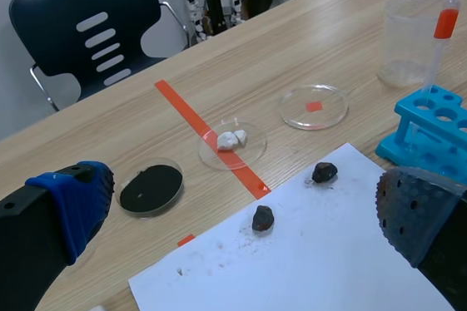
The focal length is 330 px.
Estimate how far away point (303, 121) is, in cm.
44.6
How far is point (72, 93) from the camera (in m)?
1.253
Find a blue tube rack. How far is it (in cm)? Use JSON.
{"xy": [439, 149], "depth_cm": 34.9}
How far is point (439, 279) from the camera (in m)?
0.083
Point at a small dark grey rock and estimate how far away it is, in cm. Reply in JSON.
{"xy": [324, 173], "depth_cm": 36.3}
